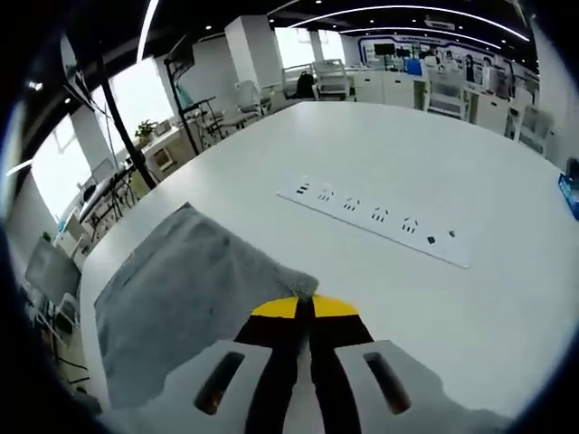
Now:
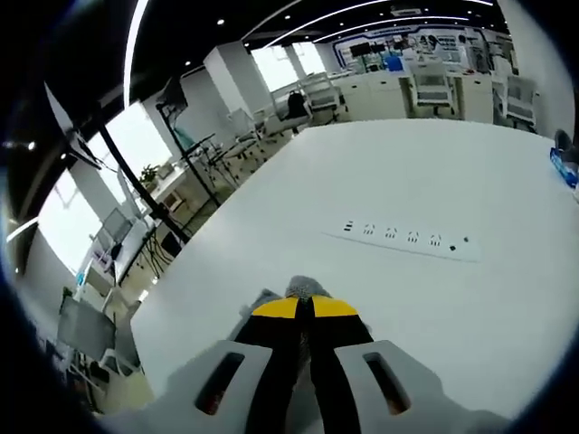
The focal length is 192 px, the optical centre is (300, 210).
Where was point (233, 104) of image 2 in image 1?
[244, 75]
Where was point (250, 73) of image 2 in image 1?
[268, 48]
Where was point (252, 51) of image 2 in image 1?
[276, 29]
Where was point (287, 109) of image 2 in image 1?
[295, 88]
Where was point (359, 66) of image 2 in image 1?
[380, 66]
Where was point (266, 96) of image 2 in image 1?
[278, 73]
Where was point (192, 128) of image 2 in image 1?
[198, 92]
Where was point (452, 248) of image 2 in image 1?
[431, 239]
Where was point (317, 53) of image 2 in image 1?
[340, 44]
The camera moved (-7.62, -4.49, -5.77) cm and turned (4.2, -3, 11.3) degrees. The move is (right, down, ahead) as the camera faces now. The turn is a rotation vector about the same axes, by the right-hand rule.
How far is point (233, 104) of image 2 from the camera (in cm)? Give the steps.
Match in image 1: (244, 75)
Lens distortion: too large to triangulate
Depth by eye ≈ 369.0 cm
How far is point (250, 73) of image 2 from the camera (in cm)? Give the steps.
Match in image 1: (268, 48)
Lens distortion: too large to triangulate
Depth by eye ≈ 346.7 cm
